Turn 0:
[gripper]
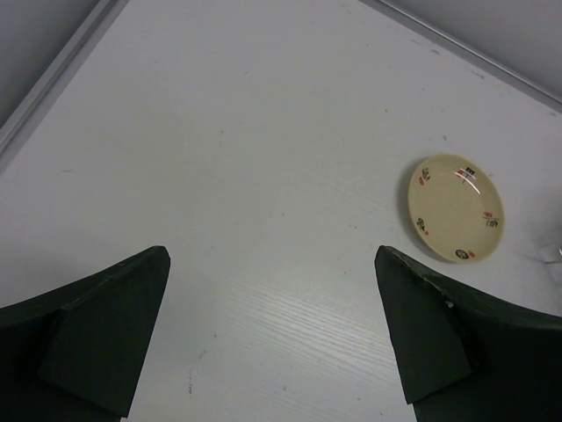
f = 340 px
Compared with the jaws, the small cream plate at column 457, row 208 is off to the right.
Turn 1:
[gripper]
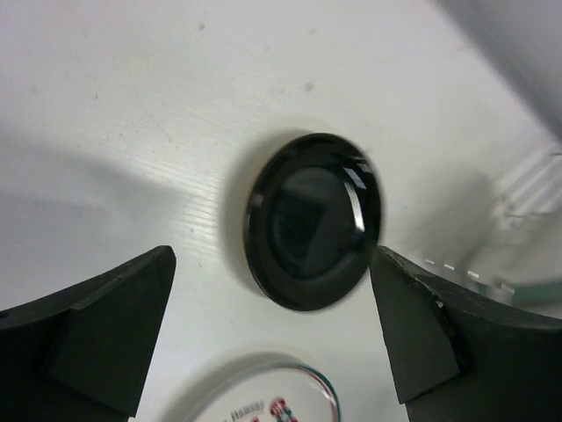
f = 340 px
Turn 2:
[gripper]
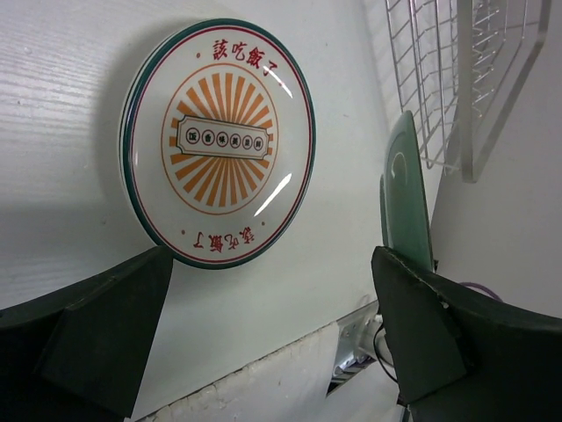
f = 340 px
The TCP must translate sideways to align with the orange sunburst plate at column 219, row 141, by 4.1cm left.
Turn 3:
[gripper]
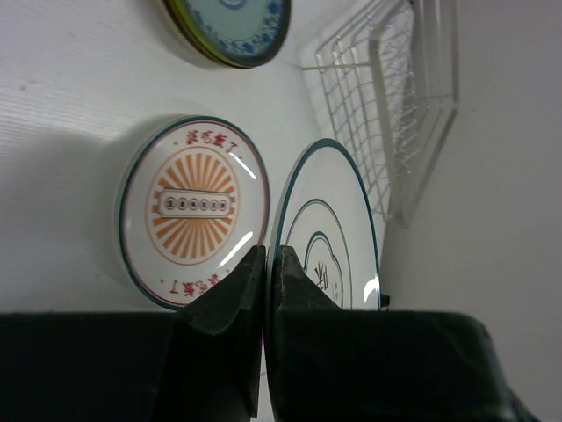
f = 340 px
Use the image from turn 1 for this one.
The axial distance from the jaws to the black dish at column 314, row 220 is 10.3cm.
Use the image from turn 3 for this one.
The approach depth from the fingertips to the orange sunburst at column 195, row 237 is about 10.8cm.
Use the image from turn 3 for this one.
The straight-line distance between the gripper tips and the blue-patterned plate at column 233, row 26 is 24.2cm.
